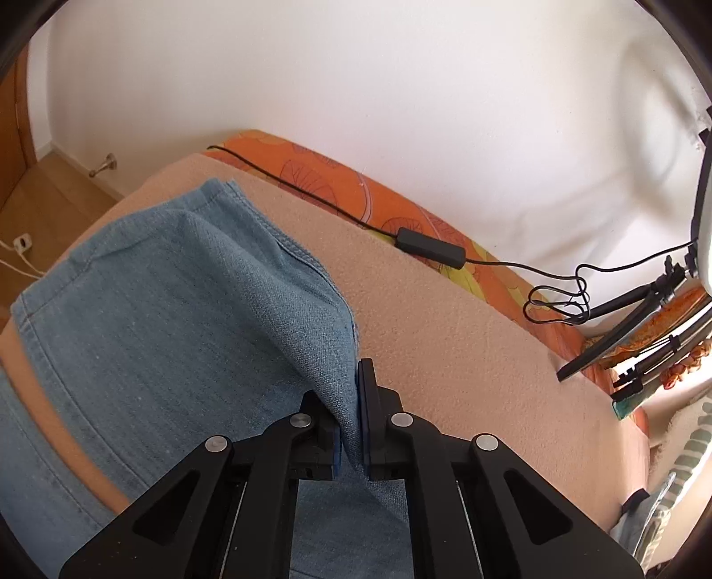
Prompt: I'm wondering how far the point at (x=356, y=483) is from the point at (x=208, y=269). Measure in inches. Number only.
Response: 5.6

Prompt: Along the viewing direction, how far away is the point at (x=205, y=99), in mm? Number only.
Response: 260

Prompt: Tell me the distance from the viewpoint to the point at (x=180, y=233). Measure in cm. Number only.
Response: 15.0

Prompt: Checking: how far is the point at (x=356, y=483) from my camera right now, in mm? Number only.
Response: 113

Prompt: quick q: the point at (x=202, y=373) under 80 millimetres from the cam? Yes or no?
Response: no

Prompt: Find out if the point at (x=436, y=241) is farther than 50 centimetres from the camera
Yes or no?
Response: no

